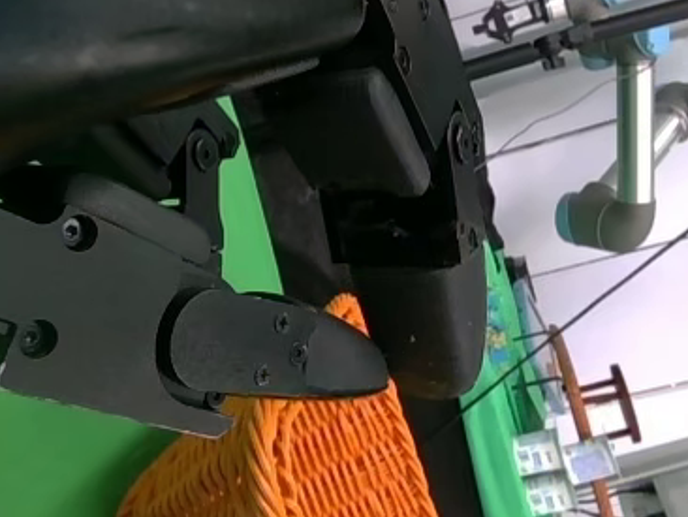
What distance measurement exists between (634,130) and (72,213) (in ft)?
4.815

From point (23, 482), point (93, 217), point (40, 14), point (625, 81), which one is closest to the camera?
point (40, 14)

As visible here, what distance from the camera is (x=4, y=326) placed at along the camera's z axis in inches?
3.25

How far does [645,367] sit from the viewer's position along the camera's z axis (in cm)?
210.8

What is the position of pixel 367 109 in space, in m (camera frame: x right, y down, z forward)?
(0.004, -0.022, 0.110)

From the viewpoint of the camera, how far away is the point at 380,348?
141 millimetres

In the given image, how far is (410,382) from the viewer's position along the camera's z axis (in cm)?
14.3

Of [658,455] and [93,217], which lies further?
[658,455]

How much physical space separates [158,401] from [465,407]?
0.830 meters

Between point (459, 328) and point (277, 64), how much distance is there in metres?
0.066

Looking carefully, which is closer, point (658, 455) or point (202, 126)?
point (202, 126)

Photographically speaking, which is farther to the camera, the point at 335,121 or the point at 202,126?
the point at 202,126

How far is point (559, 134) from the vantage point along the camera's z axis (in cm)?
198.0

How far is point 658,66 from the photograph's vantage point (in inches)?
67.96

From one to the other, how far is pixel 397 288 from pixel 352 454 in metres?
0.303

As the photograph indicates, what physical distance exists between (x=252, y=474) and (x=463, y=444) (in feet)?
2.306

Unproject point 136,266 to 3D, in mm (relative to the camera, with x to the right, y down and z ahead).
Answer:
(-26, 1, 94)

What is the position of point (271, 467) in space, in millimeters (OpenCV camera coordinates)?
(-24, 68, 245)

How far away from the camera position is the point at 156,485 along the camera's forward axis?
29.3 cm

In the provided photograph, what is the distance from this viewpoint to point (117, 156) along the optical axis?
123 mm

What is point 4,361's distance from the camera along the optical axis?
0.265 feet

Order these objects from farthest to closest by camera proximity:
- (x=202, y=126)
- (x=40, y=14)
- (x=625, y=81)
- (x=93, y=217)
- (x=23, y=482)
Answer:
(x=625, y=81)
(x=23, y=482)
(x=202, y=126)
(x=93, y=217)
(x=40, y=14)

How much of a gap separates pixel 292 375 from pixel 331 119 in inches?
1.59
